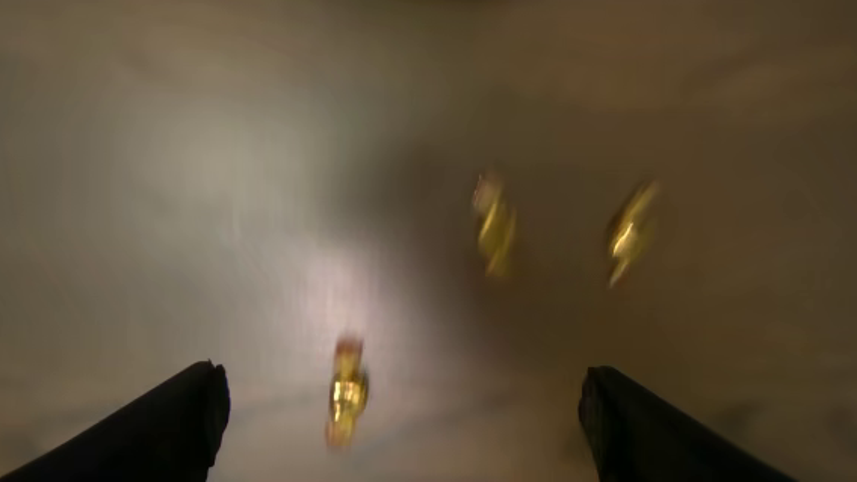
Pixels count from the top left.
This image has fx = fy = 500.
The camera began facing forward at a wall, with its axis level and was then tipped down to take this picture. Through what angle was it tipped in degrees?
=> 81°
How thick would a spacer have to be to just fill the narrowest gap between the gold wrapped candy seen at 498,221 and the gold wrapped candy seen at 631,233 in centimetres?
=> 5.7 cm
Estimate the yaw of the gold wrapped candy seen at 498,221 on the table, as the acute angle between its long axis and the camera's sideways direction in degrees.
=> 85°
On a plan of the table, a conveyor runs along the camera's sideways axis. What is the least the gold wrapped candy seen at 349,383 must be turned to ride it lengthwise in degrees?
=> 84°
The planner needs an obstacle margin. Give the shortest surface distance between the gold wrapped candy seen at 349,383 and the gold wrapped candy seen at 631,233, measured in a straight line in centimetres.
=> 15.1 cm
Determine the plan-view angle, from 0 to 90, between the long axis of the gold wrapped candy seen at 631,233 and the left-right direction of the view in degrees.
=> 77°
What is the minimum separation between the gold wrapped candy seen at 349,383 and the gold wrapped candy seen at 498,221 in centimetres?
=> 8.3 cm
